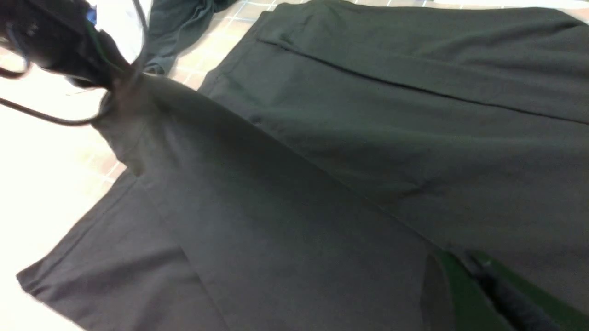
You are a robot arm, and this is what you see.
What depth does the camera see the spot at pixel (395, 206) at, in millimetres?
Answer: Estimated at 397 millimetres.
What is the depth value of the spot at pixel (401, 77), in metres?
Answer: It's roughly 0.496 metres from the lens.
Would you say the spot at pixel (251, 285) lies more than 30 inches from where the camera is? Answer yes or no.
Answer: No
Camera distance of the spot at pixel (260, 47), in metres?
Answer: Maybe 0.601 metres.
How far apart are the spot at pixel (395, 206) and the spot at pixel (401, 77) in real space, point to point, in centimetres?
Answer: Estimated: 17.8 centimetres.
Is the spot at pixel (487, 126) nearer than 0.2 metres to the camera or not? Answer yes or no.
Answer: No
